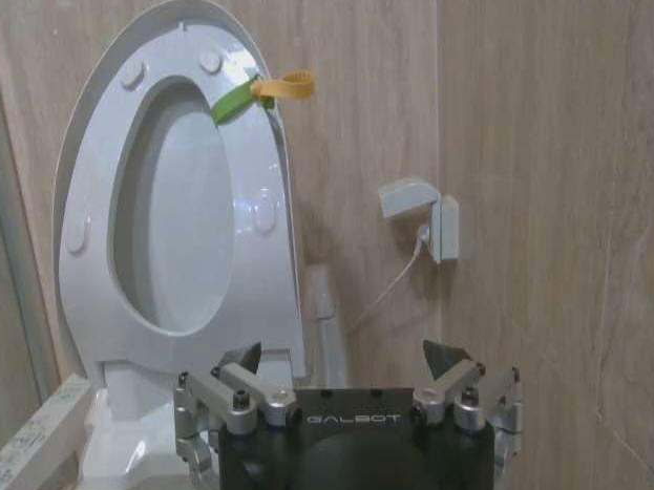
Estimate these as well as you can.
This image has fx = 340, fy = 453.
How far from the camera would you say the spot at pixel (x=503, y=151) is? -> About 18.1 inches
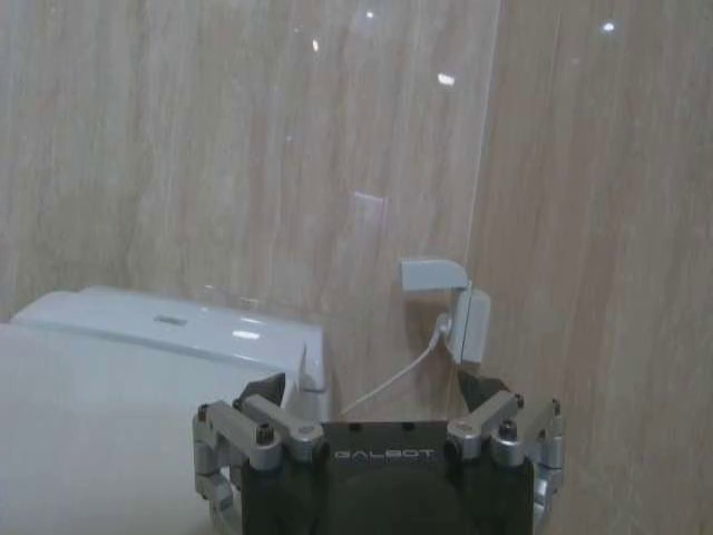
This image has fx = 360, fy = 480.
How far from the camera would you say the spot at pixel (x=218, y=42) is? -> About 29.4 inches
